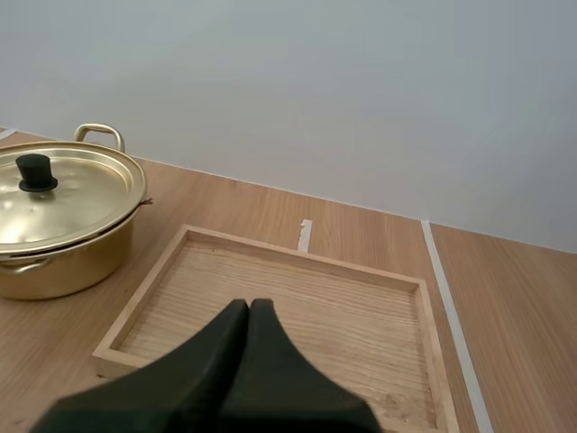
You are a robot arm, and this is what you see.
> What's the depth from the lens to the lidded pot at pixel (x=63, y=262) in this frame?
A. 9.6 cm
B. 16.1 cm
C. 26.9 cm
C
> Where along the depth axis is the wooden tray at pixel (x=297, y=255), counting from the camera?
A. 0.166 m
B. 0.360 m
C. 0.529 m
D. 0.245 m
B
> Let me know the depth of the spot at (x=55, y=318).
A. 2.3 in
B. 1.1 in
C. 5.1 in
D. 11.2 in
D
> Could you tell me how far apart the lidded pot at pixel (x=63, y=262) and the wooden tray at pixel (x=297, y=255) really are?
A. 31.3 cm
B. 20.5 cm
B
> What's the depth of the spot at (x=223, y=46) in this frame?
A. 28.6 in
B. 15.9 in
B
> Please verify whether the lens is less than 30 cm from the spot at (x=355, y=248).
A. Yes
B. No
B
